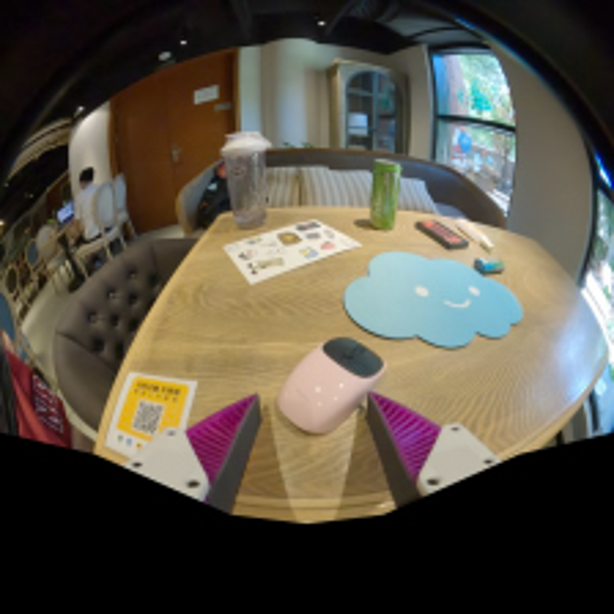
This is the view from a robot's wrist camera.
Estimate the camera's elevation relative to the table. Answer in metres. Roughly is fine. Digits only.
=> 0.20
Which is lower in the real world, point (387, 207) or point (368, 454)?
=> point (368, 454)
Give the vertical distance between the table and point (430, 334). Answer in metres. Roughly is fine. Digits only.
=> 0.00
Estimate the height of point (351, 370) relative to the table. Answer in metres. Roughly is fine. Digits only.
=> 0.03
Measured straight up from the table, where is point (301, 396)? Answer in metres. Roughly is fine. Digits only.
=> 0.03
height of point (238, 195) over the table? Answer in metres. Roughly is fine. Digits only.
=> 0.08
